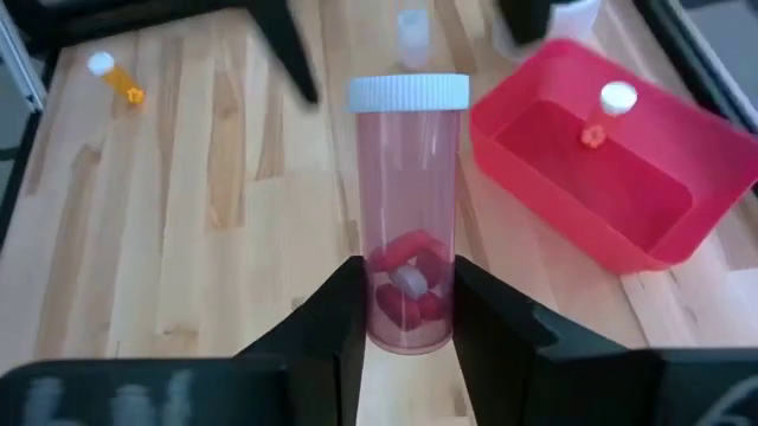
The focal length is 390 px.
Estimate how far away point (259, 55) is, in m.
0.48
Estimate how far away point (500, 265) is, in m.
0.33
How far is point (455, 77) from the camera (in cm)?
7.5
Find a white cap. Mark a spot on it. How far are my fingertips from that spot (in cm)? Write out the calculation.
Where the fingertips would meet: at (414, 277), depth ~ 10.9 cm
White cap: at (617, 94), depth ~ 30.6 cm
Forward = object depth - fingertip depth = 30.6 - 10.9 = 19.7 cm
Right of the fingertips ~ 18.1 cm
Down from the fingertips ~ -11.3 cm
Straight-line distance = sqrt(forward**2 + right**2 + down**2) = sqrt(19.7**2 + 18.1**2 + (-11.3)**2) = 29.0 cm
